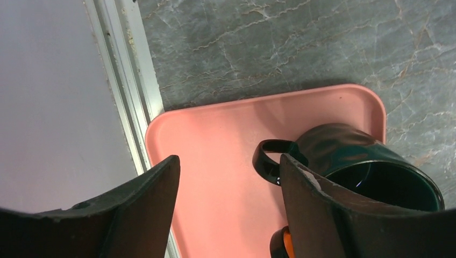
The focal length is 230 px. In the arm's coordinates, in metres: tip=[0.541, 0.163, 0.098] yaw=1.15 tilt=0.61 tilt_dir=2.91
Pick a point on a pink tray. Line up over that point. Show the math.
Pink tray: at (214, 139)
Spot straight below the gripper: (239, 126)
Gap right in the image ≈ -0.025 m
Gap up in the image ≈ -0.013 m
Image right, in the arm's axes = (cos(yaw), sin(yaw)) = (cos(1.15), sin(1.15)) = (0.408, 0.913)
Image up, in the arm's axes = (-sin(yaw), cos(yaw)) = (-0.913, 0.408)
Move = gap right × image right + gap up × image up = -0.025 × (0.408, 0.913) + (-0.013) × (-0.913, 0.408) = (0.002, -0.028) m
New position = tip + move = (0.541, 0.163) + (0.002, -0.028) = (0.543, 0.135) m
Length of the move = √(0.002² + (-0.028)²) = 0.028 m
Already lined up (within 0.02 m)? 0.028 ≥ 0.02, so no
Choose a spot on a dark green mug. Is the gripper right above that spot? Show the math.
Dark green mug: at (343, 150)
Spot straight below the gripper: (239, 126)
Gap right in the image ≈ 0.075 m
Gap up in the image ≈ 0.004 m
Image right, in the arm's axes = (cos(yaw), sin(yaw)) = (cos(1.15), sin(1.15)) = (0.408, 0.913)
Image up, in the arm's axes = (-sin(yaw), cos(yaw)) = (-0.913, 0.408)
Move = gap right × image right + gap up × image up = 0.075 × (0.408, 0.913) + 0.004 × (-0.913, 0.408) = (0.027, 0.070) m
New position = tip + move = (0.541, 0.163) + (0.027, 0.070) = (0.568, 0.233) m
Length of the move = √(0.027² + 0.070²) = 0.075 m
Lined up (within 0.02 m)? 0.075 ≥ 0.02, so no
